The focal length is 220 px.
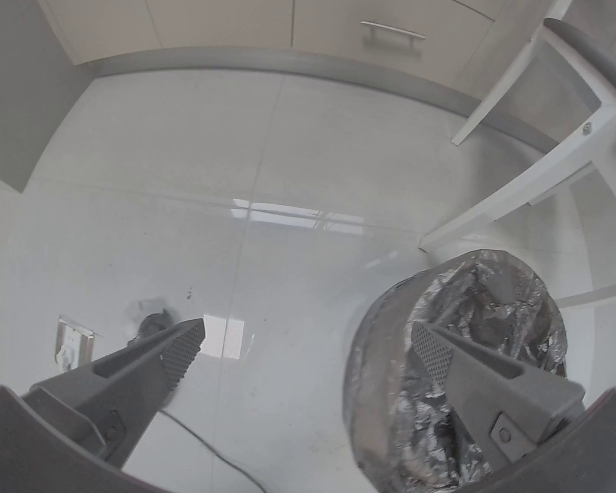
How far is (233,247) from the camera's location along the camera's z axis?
0.408 metres

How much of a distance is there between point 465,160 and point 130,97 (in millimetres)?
1040

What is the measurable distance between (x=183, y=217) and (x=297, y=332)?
31.6 cm

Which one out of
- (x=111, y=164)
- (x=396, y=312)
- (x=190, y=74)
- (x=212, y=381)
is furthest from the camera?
(x=190, y=74)

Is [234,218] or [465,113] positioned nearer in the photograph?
[234,218]

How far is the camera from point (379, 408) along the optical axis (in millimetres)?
153

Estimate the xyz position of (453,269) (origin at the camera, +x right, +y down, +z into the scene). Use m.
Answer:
(0.126, 0.023, 0.173)

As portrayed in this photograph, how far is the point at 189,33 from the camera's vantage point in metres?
0.363

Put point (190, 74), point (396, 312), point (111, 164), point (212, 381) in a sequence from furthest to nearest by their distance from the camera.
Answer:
point (190, 74)
point (111, 164)
point (212, 381)
point (396, 312)

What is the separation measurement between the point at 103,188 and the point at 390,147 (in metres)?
0.725

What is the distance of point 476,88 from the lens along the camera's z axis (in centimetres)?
43.2

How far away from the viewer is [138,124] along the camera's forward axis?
1.483 feet

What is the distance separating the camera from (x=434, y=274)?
0.178 metres

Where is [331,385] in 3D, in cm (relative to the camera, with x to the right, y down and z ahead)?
(4.1, 24.9, 36.5)

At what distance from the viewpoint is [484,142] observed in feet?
1.817

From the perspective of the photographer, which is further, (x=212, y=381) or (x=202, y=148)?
(x=202, y=148)

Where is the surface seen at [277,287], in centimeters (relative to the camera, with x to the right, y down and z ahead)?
(-5.5, 7.5, 39.8)

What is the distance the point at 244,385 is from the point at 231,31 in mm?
770

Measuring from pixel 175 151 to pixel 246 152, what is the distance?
0.590ft

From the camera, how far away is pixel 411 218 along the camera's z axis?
0.460 metres

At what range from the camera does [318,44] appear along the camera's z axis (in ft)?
1.339

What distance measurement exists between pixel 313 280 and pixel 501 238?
508 mm

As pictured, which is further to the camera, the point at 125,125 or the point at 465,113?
the point at 465,113
